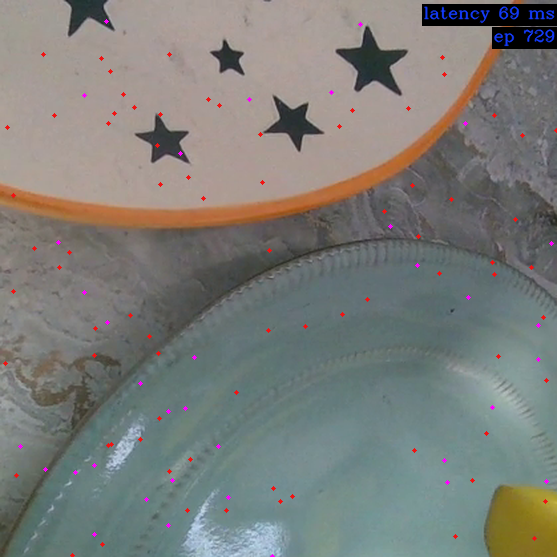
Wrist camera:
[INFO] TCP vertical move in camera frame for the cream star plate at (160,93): up
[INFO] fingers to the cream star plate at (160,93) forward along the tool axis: 5 cm
